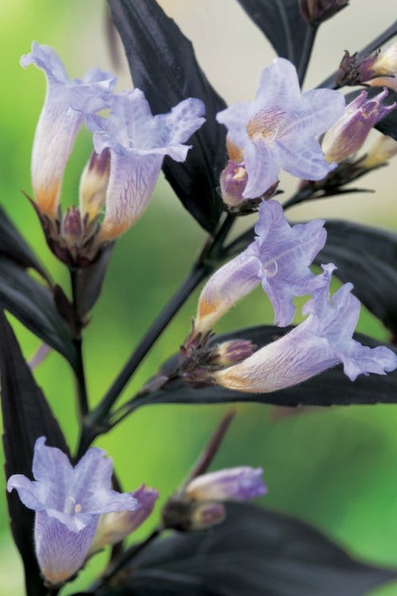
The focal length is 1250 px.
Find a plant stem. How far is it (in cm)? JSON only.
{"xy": [150, 340], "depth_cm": 24.6}
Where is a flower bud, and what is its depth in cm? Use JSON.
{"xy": [227, 485], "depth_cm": 27.7}
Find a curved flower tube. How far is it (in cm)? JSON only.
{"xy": [60, 121], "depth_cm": 24.5}
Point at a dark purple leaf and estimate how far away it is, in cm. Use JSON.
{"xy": [92, 281], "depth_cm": 25.7}
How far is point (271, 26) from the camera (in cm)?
25.8
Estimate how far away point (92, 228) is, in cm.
24.9
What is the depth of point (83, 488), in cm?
23.5
